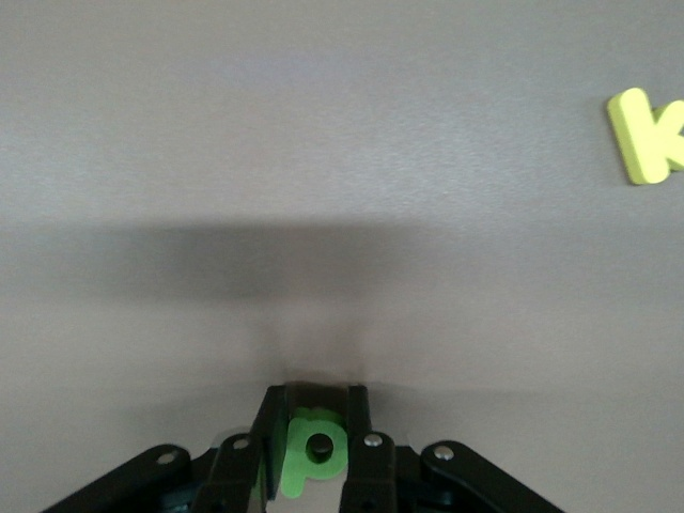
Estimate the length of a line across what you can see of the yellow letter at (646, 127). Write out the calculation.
Actual size ≈ 3.0 cm
Opposite edges: (646, 94), (646, 183)
Size in the image = 183 − 94 = 89 px
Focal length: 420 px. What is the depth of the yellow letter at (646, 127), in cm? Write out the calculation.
Depth = focal length × actual size ÷ size in the image = 420 × 3.0 ÷ 89 = 14.2 cm
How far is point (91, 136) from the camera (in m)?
0.151
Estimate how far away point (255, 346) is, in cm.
15.7
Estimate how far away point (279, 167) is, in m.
0.150
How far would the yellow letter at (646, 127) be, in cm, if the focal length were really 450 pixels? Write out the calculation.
Depth = focal length × actual size ÷ size in the image = 450 × 3.0 ÷ 89 = 15.2 cm
